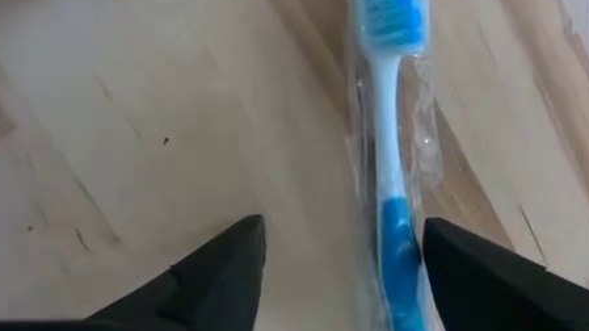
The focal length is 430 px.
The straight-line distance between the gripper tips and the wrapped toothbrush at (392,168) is 0.8 in.
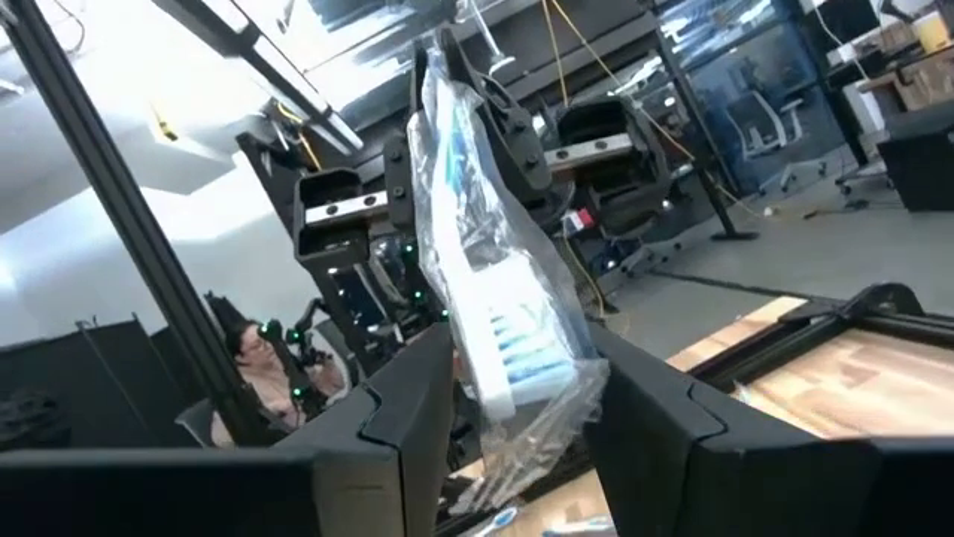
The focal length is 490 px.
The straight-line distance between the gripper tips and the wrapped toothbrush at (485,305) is 0.8 in.
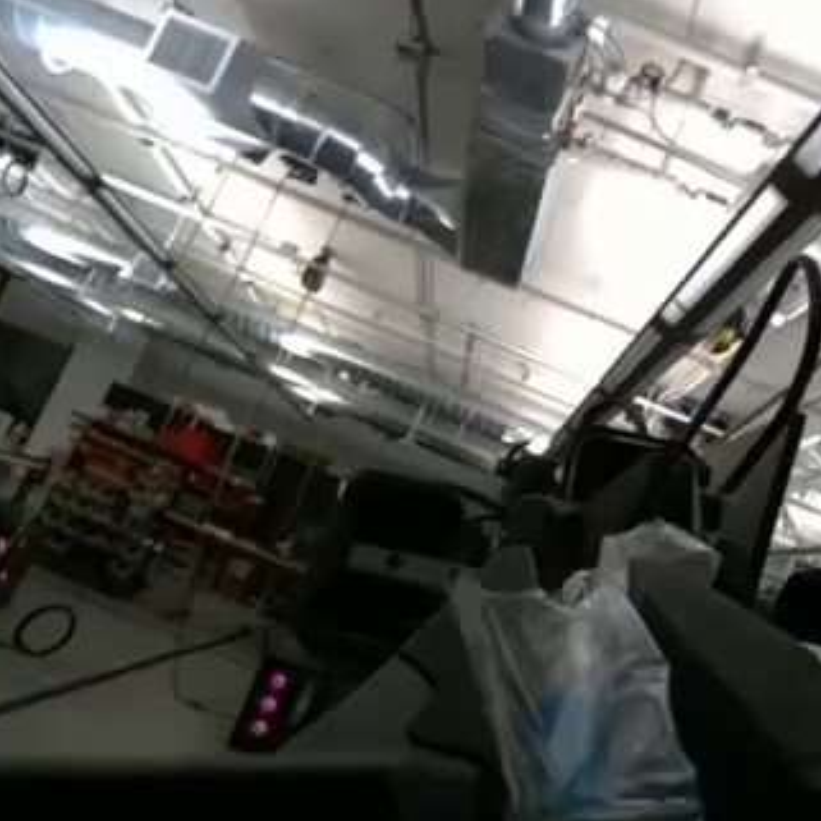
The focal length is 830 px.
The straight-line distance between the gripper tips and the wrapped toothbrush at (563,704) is 1.2 in.
